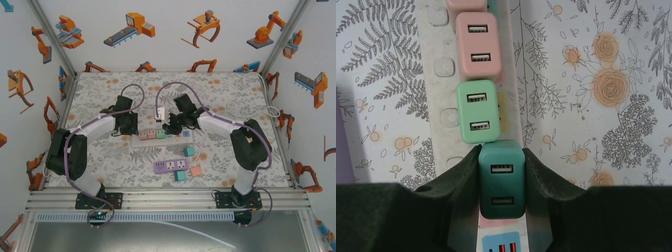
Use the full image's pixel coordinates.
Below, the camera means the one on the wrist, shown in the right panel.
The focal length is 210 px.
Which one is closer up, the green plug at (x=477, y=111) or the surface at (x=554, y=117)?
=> the green plug at (x=477, y=111)
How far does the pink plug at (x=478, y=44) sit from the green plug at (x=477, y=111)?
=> ~4.1 centimetres
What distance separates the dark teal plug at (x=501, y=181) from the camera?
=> ~11.3 centimetres
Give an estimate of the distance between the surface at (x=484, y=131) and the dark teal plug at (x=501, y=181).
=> ~3.5 centimetres
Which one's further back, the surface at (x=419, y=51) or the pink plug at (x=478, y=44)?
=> the surface at (x=419, y=51)
